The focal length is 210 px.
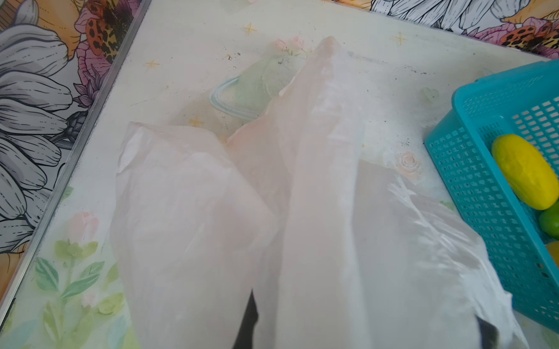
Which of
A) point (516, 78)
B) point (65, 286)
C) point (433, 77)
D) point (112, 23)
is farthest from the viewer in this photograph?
point (433, 77)

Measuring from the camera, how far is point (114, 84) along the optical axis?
1.137 ft

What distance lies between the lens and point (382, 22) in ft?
1.58

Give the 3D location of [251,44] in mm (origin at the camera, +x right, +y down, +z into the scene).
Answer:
(-56, -241, 412)

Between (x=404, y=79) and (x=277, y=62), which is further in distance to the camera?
(x=404, y=79)

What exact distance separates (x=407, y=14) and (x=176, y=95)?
0.55 meters

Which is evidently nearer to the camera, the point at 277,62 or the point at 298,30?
the point at 277,62

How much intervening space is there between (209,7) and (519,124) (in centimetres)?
64.9

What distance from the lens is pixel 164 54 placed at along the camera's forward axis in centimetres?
37.6

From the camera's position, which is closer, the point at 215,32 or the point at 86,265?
the point at 86,265

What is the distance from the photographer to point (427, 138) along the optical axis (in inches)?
15.63

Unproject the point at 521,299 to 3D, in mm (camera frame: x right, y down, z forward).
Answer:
(340, 164, 330)

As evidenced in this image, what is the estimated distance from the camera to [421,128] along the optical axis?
1.383 ft

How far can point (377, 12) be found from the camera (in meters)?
0.51

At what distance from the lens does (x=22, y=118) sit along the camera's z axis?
26.8cm

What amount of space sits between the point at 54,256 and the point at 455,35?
2.787 feet

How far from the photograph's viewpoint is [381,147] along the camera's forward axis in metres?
0.40

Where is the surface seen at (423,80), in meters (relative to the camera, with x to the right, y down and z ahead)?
(0.298, -0.184, 0.454)

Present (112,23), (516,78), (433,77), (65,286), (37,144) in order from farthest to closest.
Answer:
(433,77), (112,23), (516,78), (37,144), (65,286)

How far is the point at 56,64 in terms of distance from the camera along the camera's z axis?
0.968 ft

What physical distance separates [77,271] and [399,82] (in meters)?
0.62

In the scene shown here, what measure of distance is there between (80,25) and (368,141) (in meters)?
0.52

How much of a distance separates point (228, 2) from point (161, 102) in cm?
25.3
